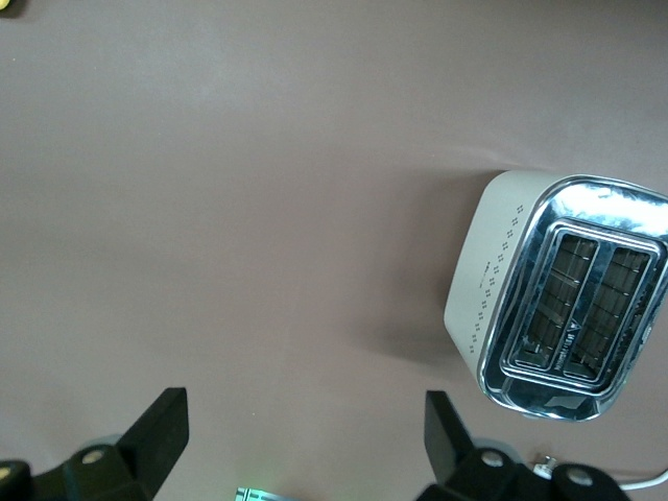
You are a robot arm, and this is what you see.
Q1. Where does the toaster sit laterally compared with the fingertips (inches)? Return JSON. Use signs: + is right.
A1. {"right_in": 9.4}

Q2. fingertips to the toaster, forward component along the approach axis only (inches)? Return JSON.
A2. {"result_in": 9.7}

